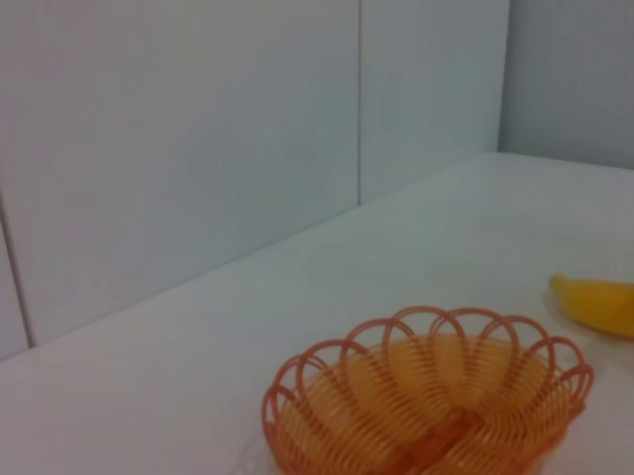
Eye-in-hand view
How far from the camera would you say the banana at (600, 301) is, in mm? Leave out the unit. 412
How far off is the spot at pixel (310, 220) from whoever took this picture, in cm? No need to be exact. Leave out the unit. 62
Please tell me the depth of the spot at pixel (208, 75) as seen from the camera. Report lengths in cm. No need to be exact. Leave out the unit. 48
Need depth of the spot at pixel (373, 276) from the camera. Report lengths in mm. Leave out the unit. 517
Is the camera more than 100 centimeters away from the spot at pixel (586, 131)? No.
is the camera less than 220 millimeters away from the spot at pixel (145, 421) No.
